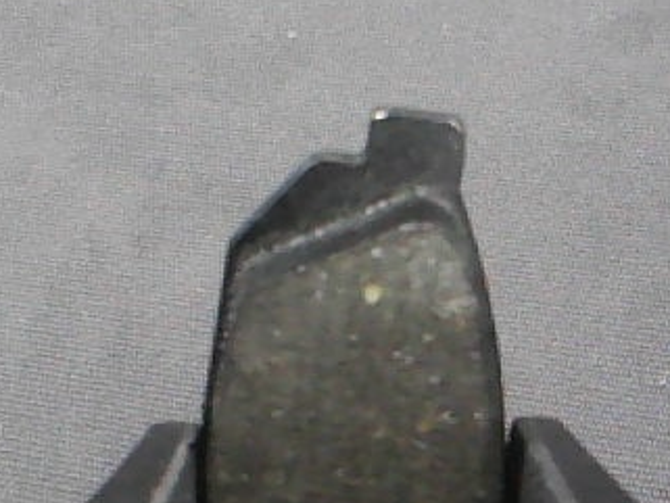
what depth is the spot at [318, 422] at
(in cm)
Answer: 11.5 cm.
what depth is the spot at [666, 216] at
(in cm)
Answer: 40.5 cm.
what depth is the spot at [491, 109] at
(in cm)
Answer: 44.4 cm.
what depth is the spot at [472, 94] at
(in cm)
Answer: 45.0 cm.
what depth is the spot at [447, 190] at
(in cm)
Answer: 11.7 cm.
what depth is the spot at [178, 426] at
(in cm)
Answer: 11.5 cm.
